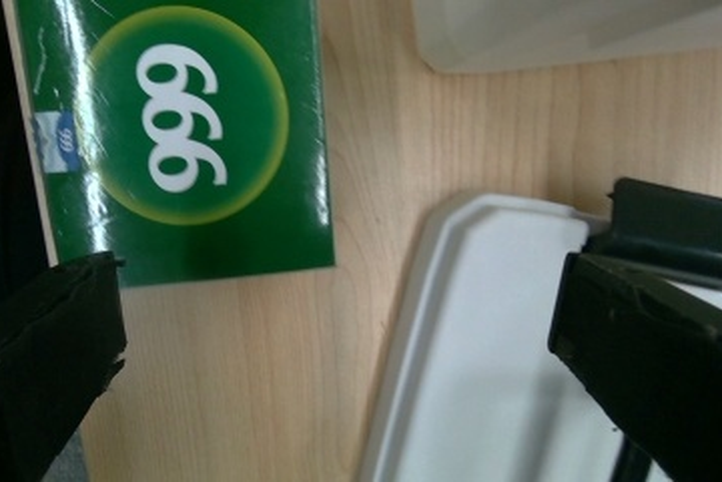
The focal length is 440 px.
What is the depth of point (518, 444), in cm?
18.6
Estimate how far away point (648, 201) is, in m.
0.165
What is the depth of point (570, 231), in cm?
17.3
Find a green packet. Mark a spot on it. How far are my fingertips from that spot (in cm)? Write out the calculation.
Where the fingertips would meet: pixel (334, 266), depth ≈ 11.2 cm
Green packet: pixel (171, 89), depth ≈ 11.1 cm
Ahead = object depth − fingertip depth = 11.1 − 11.2 = -0.1 cm
Right of the fingertips ≈ -4.2 cm
Down from the fingertips ≈ -4.5 cm
Distance = √(ahead² + right² + down²) = √((-0.1)² + (-4.2)² + (-4.5)²) = 6.2 cm
